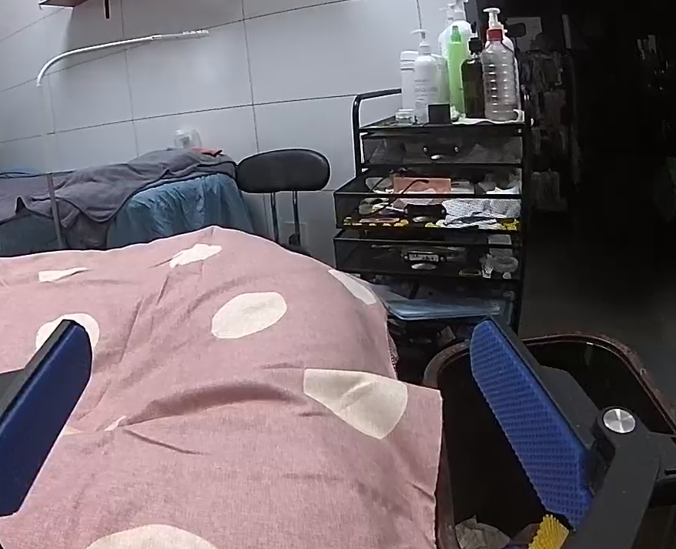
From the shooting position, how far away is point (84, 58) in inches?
68.02

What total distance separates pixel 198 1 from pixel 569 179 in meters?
2.724

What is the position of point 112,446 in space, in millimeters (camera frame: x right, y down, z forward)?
(-129, 108, 247)

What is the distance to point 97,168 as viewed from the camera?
3.903 ft

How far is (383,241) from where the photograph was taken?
82.2 cm

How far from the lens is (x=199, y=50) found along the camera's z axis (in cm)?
150.9

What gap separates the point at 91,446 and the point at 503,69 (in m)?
0.883

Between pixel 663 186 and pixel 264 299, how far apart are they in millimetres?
2022

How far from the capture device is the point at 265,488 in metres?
0.222

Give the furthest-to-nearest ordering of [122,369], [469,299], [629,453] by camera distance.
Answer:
[469,299]
[122,369]
[629,453]

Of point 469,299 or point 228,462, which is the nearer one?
point 228,462

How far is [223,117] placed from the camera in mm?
1572

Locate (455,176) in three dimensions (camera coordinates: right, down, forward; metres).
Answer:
(0.223, -0.177, 0.862)

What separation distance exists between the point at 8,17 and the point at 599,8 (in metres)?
3.278

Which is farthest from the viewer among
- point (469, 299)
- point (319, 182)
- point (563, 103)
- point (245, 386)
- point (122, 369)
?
point (563, 103)

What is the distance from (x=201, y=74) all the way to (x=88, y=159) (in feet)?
2.557

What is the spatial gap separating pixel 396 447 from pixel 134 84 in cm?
184.6

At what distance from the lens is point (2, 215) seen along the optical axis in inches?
45.77

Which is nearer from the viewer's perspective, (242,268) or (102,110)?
(242,268)

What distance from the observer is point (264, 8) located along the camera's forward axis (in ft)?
4.469

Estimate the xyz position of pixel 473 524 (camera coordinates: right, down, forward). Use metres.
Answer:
(0.176, 0.320, 0.522)

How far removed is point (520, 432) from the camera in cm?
9.4

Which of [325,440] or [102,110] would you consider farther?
[102,110]
